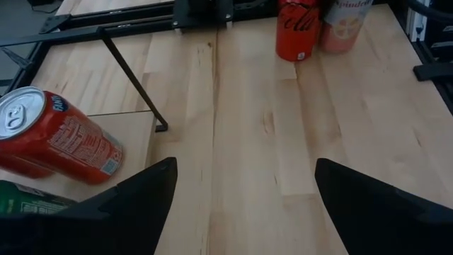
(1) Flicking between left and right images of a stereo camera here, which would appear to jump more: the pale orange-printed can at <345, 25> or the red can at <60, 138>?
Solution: The red can
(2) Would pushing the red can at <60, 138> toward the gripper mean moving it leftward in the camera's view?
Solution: No
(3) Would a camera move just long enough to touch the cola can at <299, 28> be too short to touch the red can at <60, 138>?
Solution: No
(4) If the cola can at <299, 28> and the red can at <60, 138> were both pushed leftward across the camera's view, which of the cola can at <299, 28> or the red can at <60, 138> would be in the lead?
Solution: The red can
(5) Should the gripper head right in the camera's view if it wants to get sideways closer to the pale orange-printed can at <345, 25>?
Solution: Yes
